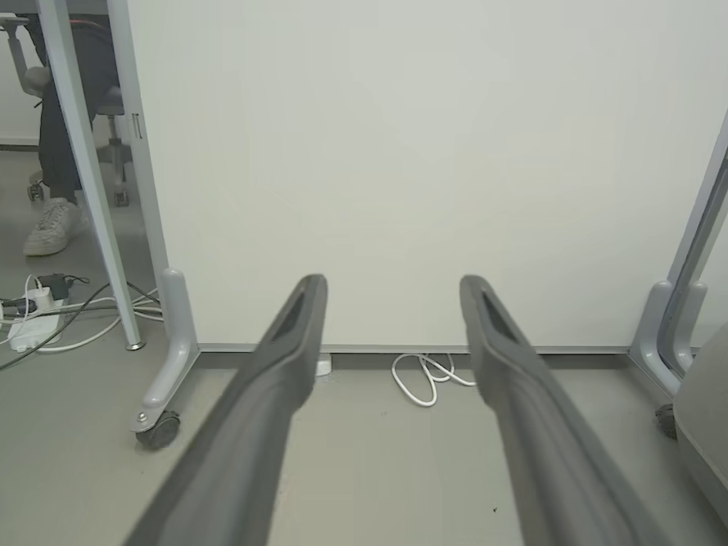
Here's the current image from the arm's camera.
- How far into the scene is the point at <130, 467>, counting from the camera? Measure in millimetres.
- 683 millimetres from the camera.
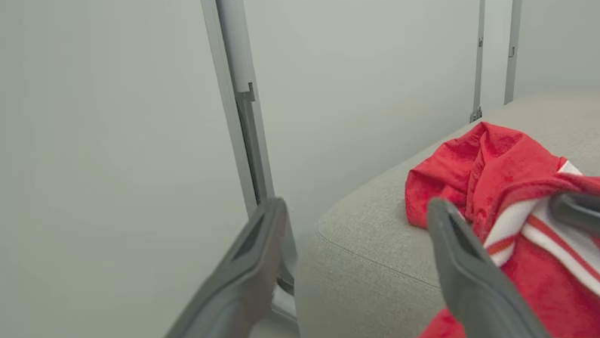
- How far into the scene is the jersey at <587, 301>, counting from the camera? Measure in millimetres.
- 91 millimetres from the camera.
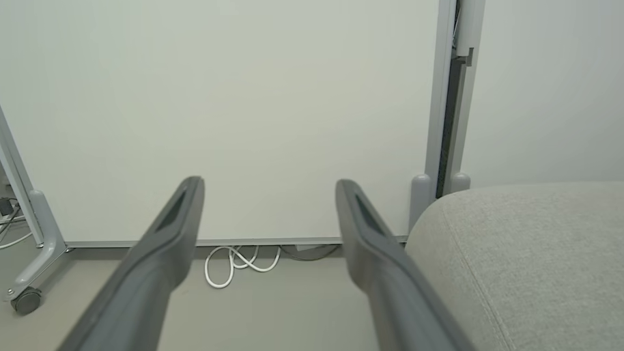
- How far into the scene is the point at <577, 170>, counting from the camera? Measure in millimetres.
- 757 millimetres from the camera.
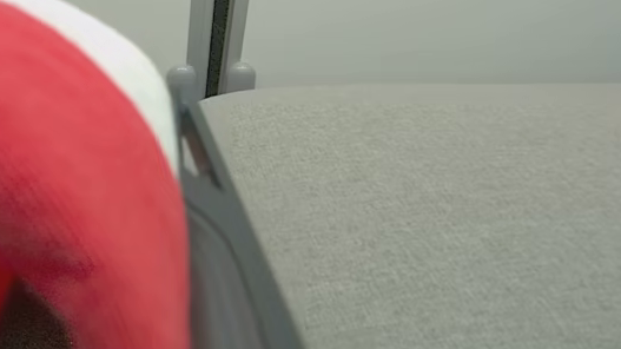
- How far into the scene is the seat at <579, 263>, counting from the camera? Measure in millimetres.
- 350 millimetres from the camera.
